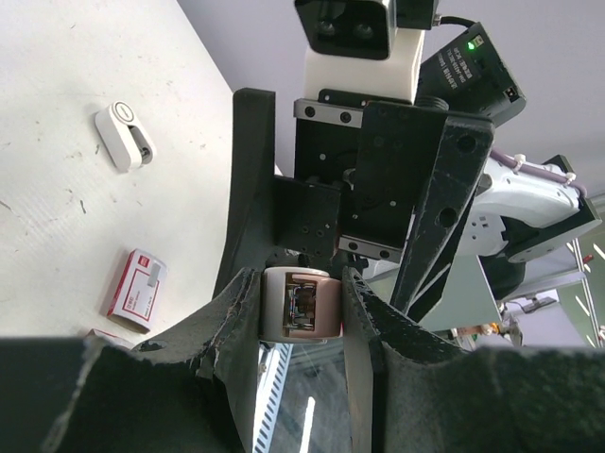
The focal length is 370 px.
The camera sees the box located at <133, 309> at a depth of 12in.
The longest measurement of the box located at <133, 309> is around 3in.
